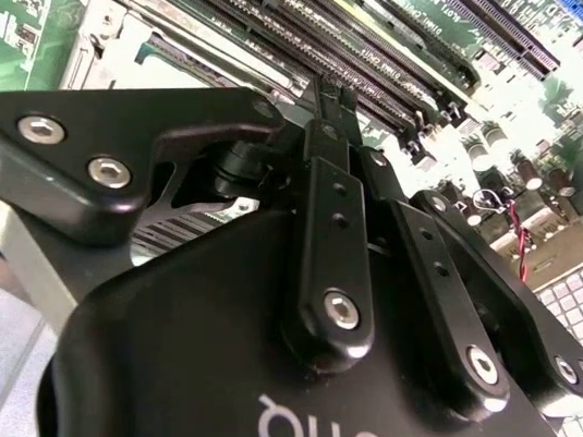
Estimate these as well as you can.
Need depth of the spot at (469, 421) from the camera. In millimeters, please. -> I'd estimate 75 mm.
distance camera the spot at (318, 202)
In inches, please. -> The spot at (318, 202) sits about 4 in away.
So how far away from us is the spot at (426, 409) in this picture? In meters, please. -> Its depth is about 0.07 m.
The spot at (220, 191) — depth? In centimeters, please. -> It's about 12 cm away.
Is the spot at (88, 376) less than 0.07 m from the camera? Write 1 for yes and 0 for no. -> 1
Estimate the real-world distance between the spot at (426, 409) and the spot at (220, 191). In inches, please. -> My estimate is 3 in.
